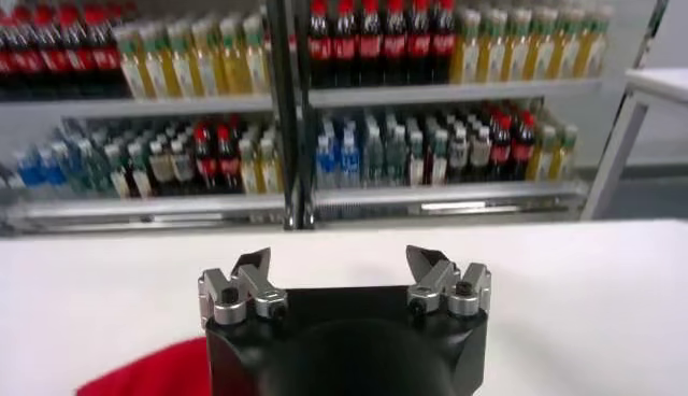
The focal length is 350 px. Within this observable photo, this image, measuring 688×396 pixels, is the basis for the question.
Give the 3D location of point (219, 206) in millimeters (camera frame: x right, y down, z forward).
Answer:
(-405, 21, 1114)

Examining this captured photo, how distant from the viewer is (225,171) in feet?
3.762

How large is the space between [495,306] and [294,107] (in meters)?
0.839

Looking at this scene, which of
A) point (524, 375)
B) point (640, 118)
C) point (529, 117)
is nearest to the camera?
point (524, 375)

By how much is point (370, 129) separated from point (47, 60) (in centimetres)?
93.5

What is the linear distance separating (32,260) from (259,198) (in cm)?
84.7

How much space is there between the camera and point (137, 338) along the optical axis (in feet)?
0.780

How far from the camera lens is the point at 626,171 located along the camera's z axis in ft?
6.199

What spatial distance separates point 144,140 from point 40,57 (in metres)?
0.328

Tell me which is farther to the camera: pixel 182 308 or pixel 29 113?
pixel 29 113

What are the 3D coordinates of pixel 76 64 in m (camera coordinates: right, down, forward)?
(-0.763, -0.381, 0.983)

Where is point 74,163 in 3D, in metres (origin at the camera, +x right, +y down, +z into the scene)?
(-0.872, -0.116, 1.115)

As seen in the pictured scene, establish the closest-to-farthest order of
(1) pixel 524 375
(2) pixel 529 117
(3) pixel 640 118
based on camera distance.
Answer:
(1) pixel 524 375 → (3) pixel 640 118 → (2) pixel 529 117

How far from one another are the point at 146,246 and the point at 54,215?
3.480ft

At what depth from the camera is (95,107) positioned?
101.2 centimetres

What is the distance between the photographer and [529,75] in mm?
1030

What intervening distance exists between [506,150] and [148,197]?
3.898ft

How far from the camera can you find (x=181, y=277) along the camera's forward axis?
0.286 metres

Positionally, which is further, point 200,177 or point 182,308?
point 200,177

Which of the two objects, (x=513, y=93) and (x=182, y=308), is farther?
(x=513, y=93)

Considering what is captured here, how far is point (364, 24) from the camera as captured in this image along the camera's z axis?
98.4 centimetres

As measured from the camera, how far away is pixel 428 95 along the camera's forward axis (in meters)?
1.017

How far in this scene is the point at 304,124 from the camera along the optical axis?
101.6cm
